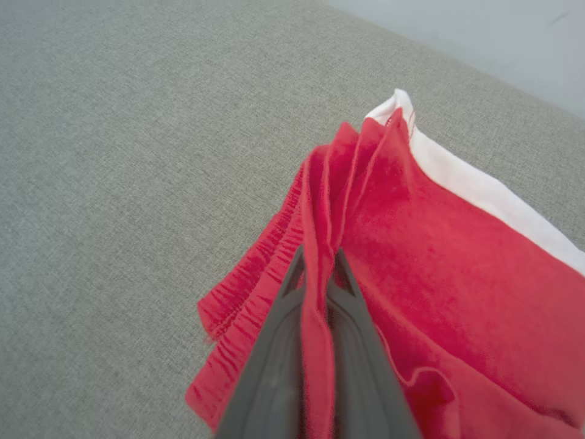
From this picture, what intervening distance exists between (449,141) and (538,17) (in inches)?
10.22

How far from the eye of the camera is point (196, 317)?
16.3cm

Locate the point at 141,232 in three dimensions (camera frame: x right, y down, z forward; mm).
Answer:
(-89, 8, 189)

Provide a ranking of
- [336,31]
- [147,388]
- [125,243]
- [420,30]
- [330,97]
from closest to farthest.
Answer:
[147,388]
[125,243]
[330,97]
[336,31]
[420,30]

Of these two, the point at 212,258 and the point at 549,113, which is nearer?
the point at 212,258

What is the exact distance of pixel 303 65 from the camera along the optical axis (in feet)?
0.809

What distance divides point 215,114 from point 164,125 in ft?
0.117

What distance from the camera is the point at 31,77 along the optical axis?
0.269m

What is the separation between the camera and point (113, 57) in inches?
10.54

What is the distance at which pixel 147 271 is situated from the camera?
0.178 m

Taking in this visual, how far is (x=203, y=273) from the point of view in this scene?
0.172 metres

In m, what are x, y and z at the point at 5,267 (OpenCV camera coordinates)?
(-0.174, 0.029, 0.195)

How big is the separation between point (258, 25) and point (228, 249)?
0.214m

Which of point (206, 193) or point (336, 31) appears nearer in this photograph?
point (206, 193)

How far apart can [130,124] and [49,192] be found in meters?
0.068

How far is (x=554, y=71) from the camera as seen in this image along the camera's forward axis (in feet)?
1.080

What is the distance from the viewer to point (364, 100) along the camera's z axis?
22.3 cm

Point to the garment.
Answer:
[457,263]
